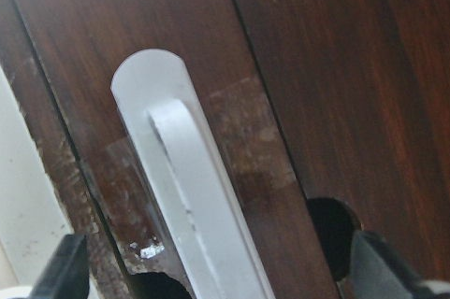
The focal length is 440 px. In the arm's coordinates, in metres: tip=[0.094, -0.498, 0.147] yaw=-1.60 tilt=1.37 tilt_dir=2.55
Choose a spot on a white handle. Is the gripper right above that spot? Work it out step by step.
White handle: pixel (198, 211)
Spot straight below the gripper: (239, 222)
Error right in the image ≈ -0.006 m
Error up in the image ≈ 0.021 m
Image right, in the arm's axes = (cos(yaw), sin(yaw)) = (cos(-1.60), sin(-1.60)) = (-0.029, -1.000)
Image up, in the arm's axes = (-sin(yaw), cos(yaw)) = (1.000, -0.029)
Move = error right × image right + error up × image up = -0.006 × (-0.029, -1.000) + 0.021 × (1.000, -0.029) = (0.021, 0.005) m
New position = tip + move = (0.094, -0.498) + (0.021, 0.005) = (0.115, -0.493) m
Distance to move = √(0.021² + 0.005²) = 0.022 m
Lined up (within 0.02 m)? 0.022 ≥ 0.02, so no
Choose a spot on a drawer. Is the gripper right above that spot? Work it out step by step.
Drawer: pixel (301, 42)
Spot straight below the gripper: (239, 222)
Error right in the image ≈ -0.057 m, ignoring height (the point only appears right of the landing spot because of the viewpoint)
Error up in the image ≈ 0.007 m
Image right, in the arm's axes = (cos(yaw), sin(yaw)) = (cos(-1.60), sin(-1.60)) = (-0.029, -1.000)
Image up, in the arm's axes = (-sin(yaw), cos(yaw)) = (1.000, -0.029)
Move = error right × image right + error up × image up = -0.057 × (-0.029, -1.000) + 0.007 × (1.000, -0.029) = (0.009, 0.057) m
New position = tip + move = (0.094, -0.498) + (0.009, 0.057) = (0.103, -0.441) m
Distance to move = √(0.009² + 0.057²) = 0.058 m
Lined up (within 0.02 m)? 0.058 ≥ 0.02, so no
